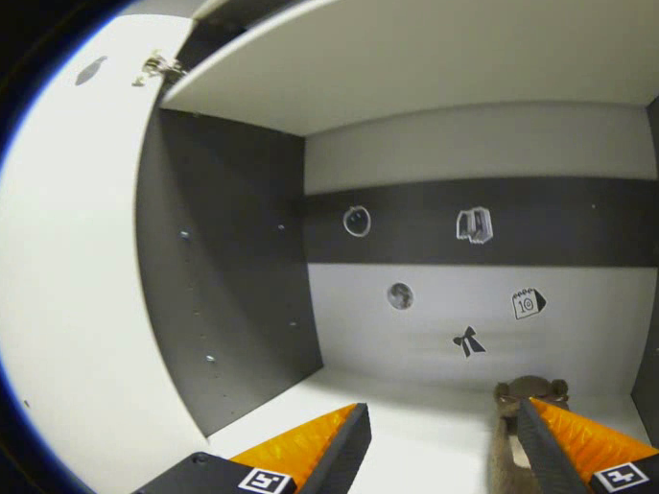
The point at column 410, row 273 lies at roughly 39.5 cm from the camera.
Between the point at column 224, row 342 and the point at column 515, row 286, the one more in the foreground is the point at column 515, row 286.
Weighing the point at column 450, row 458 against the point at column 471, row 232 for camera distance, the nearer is the point at column 450, row 458.
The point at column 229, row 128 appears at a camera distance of 38.0 cm.
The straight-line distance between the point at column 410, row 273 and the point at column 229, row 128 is 34.1 cm.
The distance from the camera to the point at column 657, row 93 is 14.4 cm.
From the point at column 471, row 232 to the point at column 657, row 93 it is 31.8 cm.
